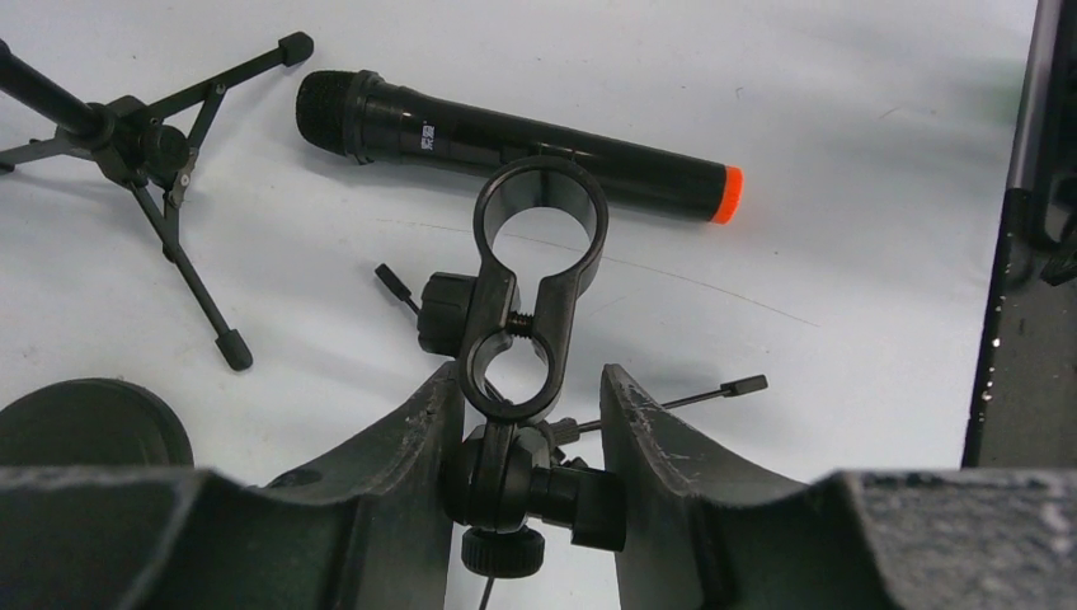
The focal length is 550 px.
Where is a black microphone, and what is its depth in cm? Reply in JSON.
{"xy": [368, 120], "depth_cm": 28.3}
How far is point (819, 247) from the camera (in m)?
0.321
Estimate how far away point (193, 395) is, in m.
0.293
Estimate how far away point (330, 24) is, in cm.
33.7
